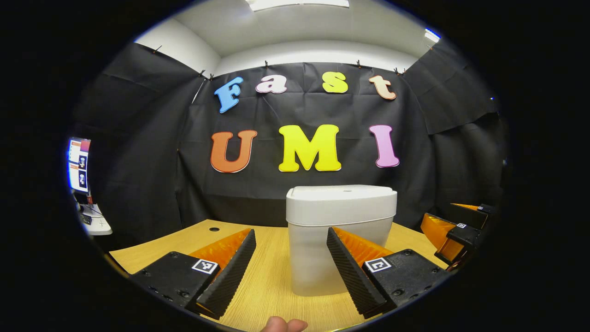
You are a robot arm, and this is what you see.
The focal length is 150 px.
What is the depth value of point [324, 121]? Tell me briefly.
From the lens, point [324, 121] is about 30.9 in away.
Let me check the distance from the white garbage bin at [313, 246] to point [318, 118]. Answer in a sentence.
The straight-line distance between the white garbage bin at [313, 246] and point [318, 118] is 30.2 in.
Determine whether point [371, 138] is positioned farther from the camera than the white garbage bin at [313, 246]. (Y/N)
Y.
What's the camera's distance to the wooden desk at [272, 276]? Answer in a sentence.
From where the picture was taken, the wooden desk at [272, 276] is about 10.8 in away.
What's the range from the camera to point [318, 118]? Tell me briefly.
Looking through the camera, point [318, 118] is about 31.2 in away.
Point [270, 183] is how far from the camera? Tell me briefly.
Point [270, 183] has a depth from the camera of 30.1 in.
Next, the distance between the wooden desk at [272, 276] and point [268, 187]. Tell me briefly.
Straight-line distance, the wooden desk at [272, 276] to point [268, 187]: 20.9 in.
distance from camera to point [268, 187]? Tell me briefly.
The scene depth at point [268, 187] is 29.9 in.
